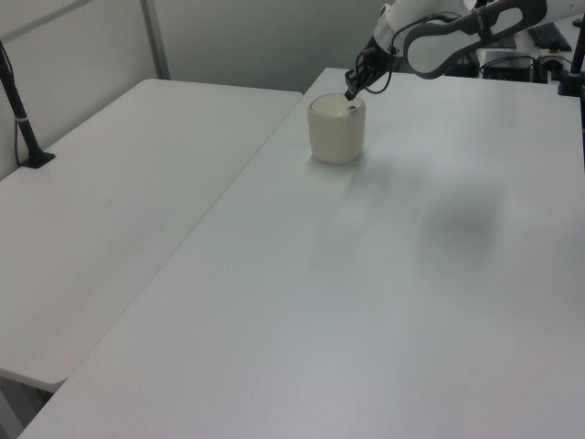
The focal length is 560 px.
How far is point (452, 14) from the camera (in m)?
1.056
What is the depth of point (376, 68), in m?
1.199
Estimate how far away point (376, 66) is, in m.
1.195
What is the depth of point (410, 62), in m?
1.040
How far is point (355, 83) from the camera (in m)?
1.239
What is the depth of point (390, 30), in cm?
112.0
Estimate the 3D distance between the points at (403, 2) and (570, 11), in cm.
30.2
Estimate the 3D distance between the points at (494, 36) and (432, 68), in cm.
11.9
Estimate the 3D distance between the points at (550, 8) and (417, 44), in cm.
22.2
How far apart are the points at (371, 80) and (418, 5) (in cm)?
23.3
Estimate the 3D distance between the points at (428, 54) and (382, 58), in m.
0.181
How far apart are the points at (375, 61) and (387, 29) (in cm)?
8.0
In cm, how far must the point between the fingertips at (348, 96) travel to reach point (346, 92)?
2.1
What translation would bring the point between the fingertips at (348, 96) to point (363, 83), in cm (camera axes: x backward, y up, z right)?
7.0, 1.3, 2.6
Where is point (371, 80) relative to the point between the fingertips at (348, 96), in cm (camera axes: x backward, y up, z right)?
5.9, 2.4, 4.6
